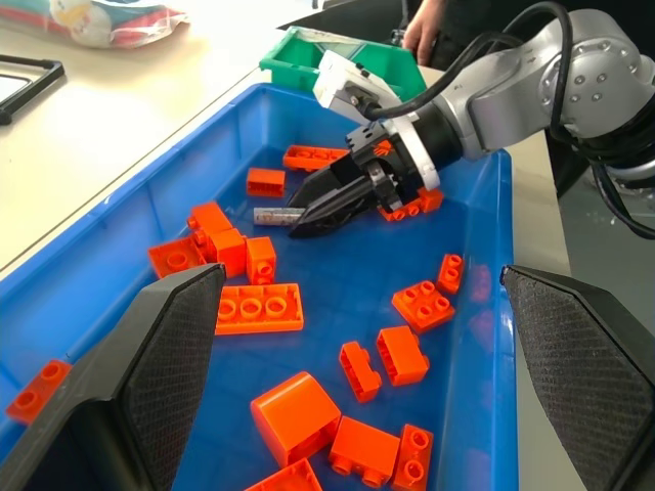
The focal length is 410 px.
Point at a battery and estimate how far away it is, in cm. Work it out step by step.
Location: (274, 216)
Opposite edges: (253, 217), (299, 217)
Apparent size = 299 - 253 = 46 px
Physical size ≈ 3.3 cm
Depth = focal length × physical size / apparent size = 410 × 3.3 / 46 = 29.4 cm
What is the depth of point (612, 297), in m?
0.074
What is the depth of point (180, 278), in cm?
8.3
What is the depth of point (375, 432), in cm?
19.2
